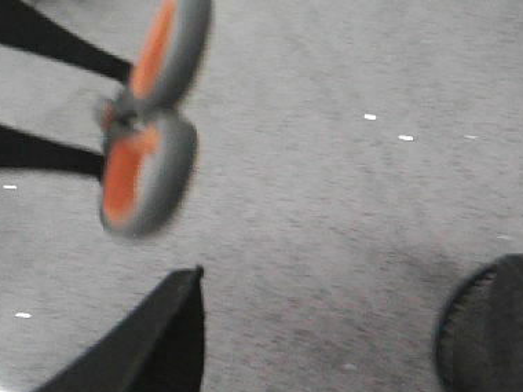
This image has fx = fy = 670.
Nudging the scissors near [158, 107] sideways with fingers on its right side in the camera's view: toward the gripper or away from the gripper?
away from the gripper
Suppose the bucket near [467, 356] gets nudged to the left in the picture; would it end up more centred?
yes
